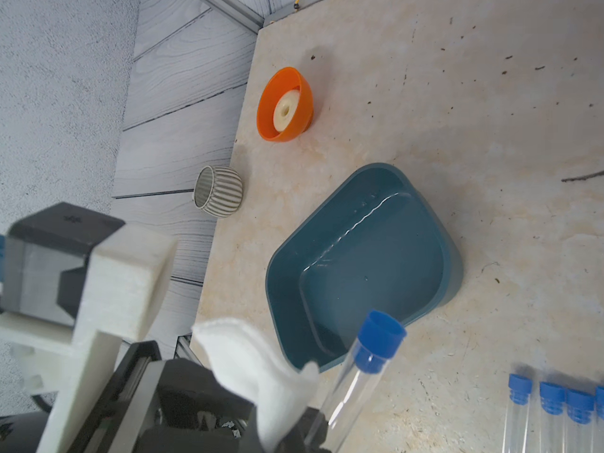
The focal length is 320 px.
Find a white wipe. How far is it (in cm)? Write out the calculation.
Location: (272, 394)
Endpoints: (230, 318), (298, 420)
Apparent span = sqrt((298 - 230)^2 + (420 - 318)^2) = 123 px
Actual span ≈ 3.0 cm
Depth = focal length * actual span / apparent span = 320 * 3.0 / 123 = 7.8 cm
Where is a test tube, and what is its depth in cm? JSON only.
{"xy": [521, 384], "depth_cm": 26.6}
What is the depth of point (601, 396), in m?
0.231
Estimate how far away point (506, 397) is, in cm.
28.4
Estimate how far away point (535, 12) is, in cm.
30.3
